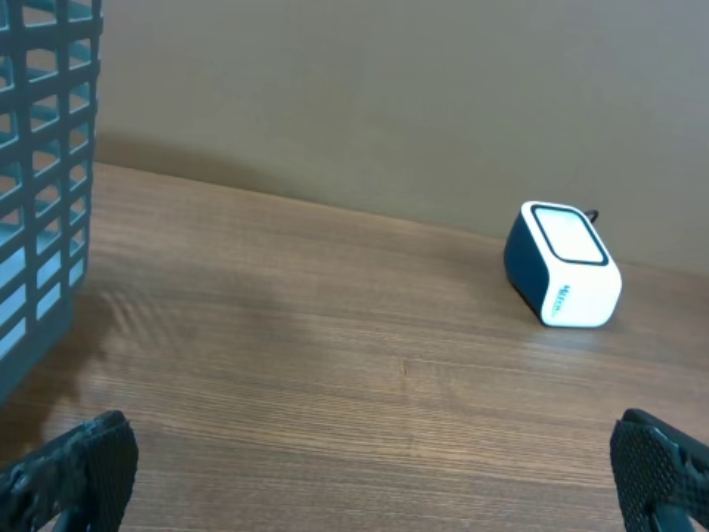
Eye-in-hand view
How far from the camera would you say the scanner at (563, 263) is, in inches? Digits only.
18.1
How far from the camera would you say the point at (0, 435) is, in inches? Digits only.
10.6
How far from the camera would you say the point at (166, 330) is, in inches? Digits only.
14.4
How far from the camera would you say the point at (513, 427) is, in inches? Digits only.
13.6
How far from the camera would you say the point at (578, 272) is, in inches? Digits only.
18.0
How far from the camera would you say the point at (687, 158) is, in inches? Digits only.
23.1
